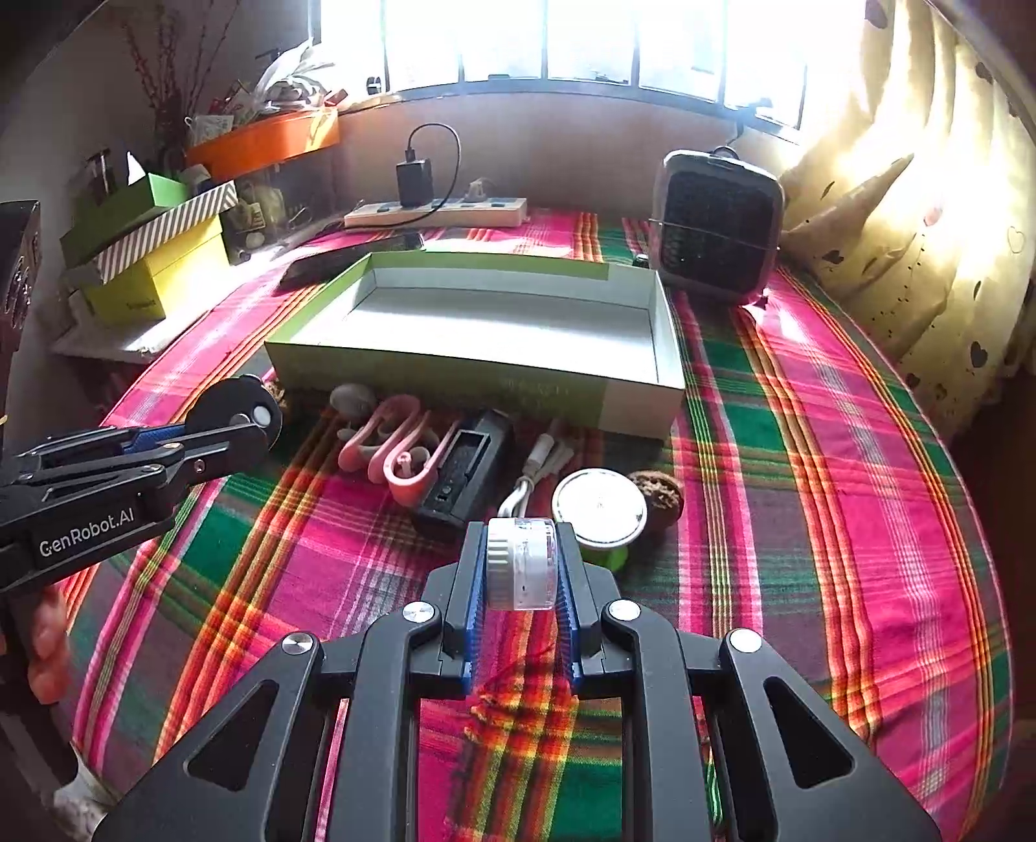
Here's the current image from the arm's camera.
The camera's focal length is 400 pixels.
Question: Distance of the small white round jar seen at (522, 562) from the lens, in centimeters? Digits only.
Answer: 10.0

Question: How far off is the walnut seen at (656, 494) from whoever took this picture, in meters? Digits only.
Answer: 0.151

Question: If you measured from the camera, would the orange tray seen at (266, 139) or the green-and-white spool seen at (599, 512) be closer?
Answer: green-and-white spool

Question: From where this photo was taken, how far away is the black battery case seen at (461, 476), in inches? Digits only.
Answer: 6.3

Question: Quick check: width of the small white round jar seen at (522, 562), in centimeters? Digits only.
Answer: 1.9

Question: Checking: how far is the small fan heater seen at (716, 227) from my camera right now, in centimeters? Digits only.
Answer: 27.4

